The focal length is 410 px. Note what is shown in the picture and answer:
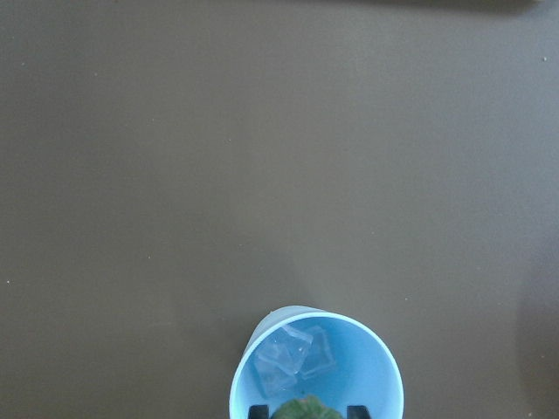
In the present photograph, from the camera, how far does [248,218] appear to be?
259mm

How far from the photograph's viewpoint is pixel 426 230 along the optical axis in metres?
0.270

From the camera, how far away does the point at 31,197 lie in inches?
9.68

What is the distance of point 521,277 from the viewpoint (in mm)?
275

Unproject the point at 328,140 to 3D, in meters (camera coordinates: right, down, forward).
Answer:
(0.032, -0.047, 0.267)

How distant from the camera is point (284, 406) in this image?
162 mm

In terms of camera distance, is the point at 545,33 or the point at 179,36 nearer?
the point at 179,36

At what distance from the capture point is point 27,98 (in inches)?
9.82

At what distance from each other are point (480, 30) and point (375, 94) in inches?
3.63

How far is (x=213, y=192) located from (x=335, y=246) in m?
0.086

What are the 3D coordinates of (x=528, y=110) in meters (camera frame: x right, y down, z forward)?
(0.175, -0.071, 0.284)

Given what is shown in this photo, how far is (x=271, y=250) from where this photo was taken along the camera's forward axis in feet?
0.848

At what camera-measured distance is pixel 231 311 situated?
25.3cm

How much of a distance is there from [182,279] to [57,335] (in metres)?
0.080

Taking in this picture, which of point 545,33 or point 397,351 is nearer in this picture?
point 397,351

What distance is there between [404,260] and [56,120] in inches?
9.37

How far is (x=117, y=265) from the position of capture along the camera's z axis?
9.78 inches

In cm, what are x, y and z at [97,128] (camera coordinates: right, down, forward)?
(-11.4, -5.2, 25.3)

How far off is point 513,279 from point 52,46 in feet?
1.101

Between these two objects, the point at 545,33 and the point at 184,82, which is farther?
the point at 545,33

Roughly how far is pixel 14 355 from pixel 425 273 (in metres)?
0.259
